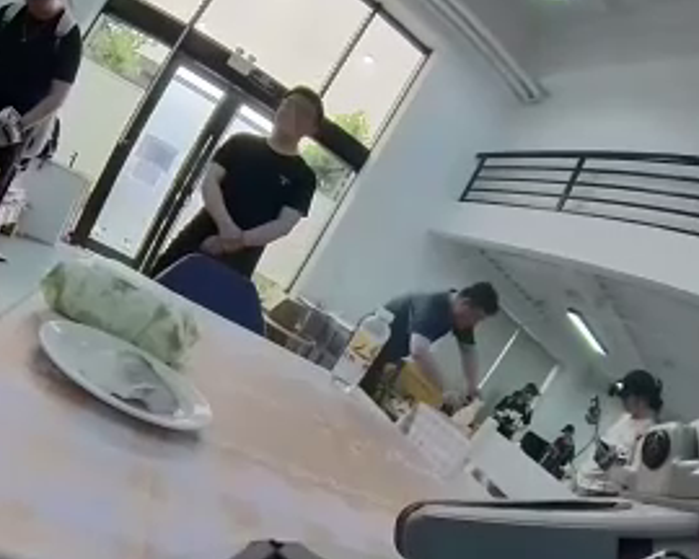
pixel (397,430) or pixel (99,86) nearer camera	pixel (397,430)
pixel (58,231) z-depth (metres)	3.12
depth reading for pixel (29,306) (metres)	0.31
